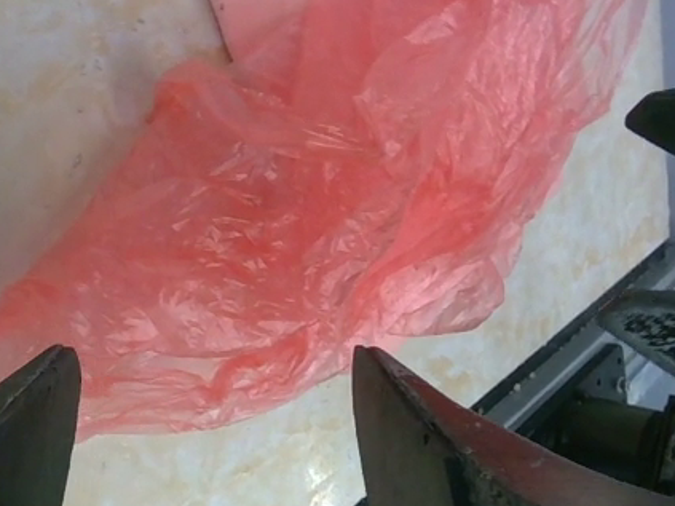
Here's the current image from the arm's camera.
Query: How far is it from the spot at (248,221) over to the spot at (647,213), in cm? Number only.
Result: 54.6
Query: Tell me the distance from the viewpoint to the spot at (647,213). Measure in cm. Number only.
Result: 68.6
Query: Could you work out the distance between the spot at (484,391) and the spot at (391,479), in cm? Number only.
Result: 39.2
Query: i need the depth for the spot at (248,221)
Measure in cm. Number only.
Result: 23.5
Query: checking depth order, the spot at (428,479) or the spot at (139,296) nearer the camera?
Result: spot at (428,479)
